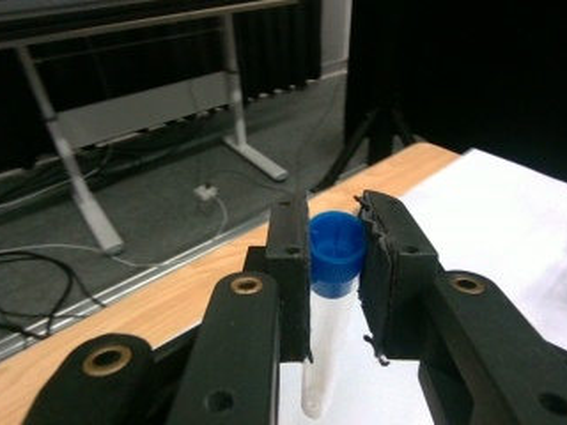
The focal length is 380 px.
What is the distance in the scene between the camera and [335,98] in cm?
242.8

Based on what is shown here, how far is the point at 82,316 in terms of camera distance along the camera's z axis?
1.157 meters

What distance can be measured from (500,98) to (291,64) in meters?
1.589

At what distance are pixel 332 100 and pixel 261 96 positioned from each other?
0.446 metres

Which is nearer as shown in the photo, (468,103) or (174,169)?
(468,103)

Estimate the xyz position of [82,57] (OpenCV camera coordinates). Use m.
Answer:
(-0.826, -0.639, 1.597)

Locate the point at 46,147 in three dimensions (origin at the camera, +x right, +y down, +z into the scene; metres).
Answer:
(-1.132, -0.311, 1.867)

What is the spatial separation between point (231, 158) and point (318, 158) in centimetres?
42.1

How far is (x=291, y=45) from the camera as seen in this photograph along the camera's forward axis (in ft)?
7.760

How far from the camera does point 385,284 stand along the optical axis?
77mm

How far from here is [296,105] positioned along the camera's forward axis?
2.361m

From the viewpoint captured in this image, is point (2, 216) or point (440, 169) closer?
point (440, 169)

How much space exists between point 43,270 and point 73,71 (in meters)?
0.823

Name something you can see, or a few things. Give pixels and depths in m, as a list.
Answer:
- blue-capped tube (330, 293): 0.096 m

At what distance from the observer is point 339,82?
2661mm

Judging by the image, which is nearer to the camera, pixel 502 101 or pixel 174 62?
pixel 502 101

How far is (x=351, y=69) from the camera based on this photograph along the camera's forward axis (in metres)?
1.459

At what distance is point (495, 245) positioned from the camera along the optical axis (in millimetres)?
445
